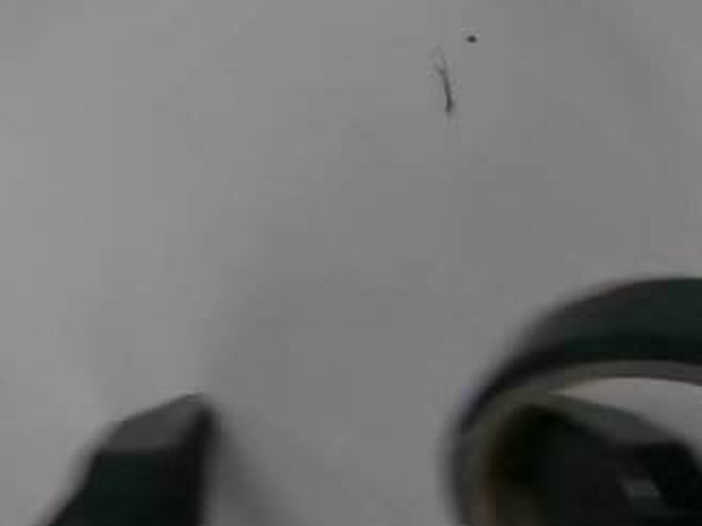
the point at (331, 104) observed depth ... 104 millimeters
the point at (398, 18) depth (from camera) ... 107 millimeters
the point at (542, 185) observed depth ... 103 millimeters
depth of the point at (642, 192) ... 102 millimeters
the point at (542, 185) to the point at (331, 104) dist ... 27 millimeters
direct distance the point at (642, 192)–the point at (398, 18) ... 36 millimeters
